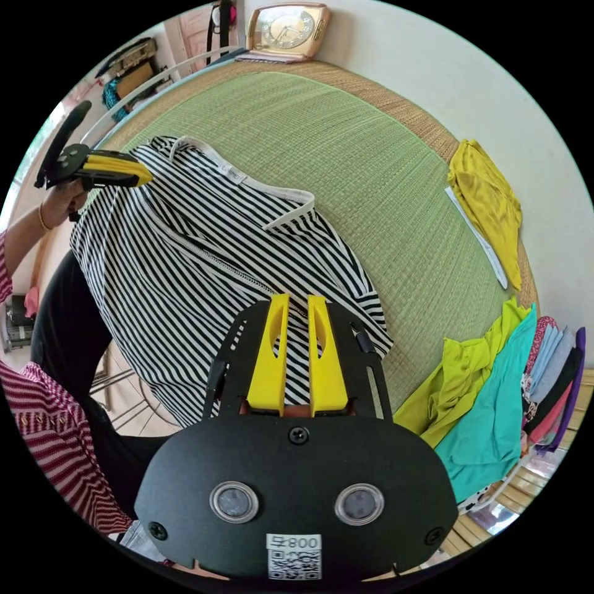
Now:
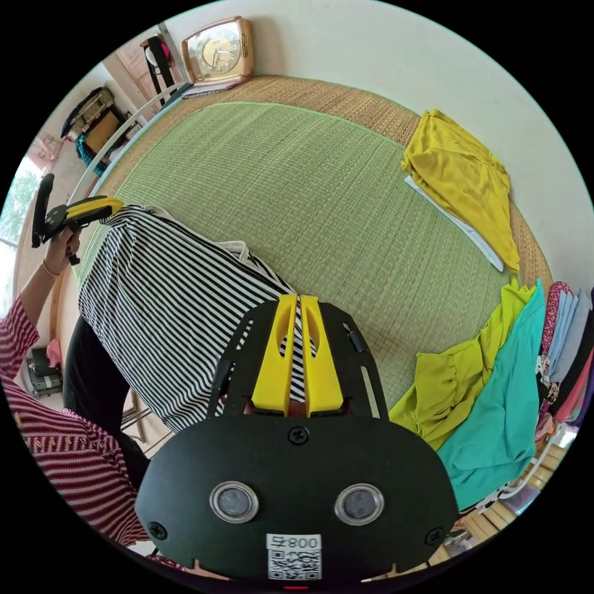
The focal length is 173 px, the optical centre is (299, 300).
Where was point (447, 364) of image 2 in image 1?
[463, 354]
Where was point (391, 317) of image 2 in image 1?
[426, 302]
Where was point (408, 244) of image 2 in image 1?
[443, 242]
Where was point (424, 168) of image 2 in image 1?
[464, 184]
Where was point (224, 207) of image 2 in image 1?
[283, 157]
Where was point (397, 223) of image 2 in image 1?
[437, 222]
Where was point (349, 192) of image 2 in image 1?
[403, 184]
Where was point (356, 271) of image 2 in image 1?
[405, 252]
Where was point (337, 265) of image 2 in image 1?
[390, 242]
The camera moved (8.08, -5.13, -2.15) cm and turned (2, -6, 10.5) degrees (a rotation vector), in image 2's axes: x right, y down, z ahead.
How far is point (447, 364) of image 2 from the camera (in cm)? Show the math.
In image 1: (463, 354)
Lens distortion: too large to triangulate
Depth by eye ≈ 18.4 cm
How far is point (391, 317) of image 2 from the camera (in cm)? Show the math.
In image 1: (426, 302)
Lens distortion: too large to triangulate
Depth by eye ≈ 21.4 cm
